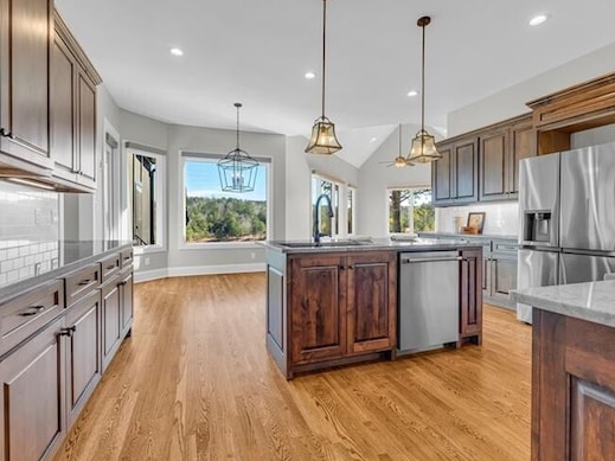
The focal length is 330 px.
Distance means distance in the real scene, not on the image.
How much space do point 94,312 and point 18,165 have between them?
2.94ft

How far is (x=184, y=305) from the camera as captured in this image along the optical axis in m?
4.25

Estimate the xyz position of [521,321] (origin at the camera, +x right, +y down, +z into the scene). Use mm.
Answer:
(2304, 979, 3633)

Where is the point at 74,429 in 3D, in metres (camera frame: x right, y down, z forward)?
(-1.23, 1.04, 1.74)

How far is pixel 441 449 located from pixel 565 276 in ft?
7.94

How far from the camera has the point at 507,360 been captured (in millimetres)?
2680

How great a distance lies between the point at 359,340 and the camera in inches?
99.3

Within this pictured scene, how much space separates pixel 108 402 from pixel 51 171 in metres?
1.46

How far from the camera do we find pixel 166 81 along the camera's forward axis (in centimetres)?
419

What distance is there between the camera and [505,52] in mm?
3437

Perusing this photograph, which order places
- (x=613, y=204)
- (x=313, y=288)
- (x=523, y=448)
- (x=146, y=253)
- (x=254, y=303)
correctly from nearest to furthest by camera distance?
(x=523, y=448), (x=313, y=288), (x=613, y=204), (x=254, y=303), (x=146, y=253)

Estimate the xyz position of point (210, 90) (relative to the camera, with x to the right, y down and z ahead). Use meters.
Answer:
(-1.34, -1.92, 4.50)

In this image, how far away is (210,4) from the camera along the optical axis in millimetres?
2635

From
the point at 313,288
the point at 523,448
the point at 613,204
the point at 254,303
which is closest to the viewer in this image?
the point at 523,448

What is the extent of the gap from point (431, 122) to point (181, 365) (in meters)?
5.71

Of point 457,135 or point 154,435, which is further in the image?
point 457,135

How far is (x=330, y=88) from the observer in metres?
4.34

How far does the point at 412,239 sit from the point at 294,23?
2307 millimetres

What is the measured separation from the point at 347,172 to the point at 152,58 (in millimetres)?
6461

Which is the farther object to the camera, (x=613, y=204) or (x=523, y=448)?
(x=613, y=204)

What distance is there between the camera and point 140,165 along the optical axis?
581 centimetres

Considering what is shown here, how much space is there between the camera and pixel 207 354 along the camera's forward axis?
274cm
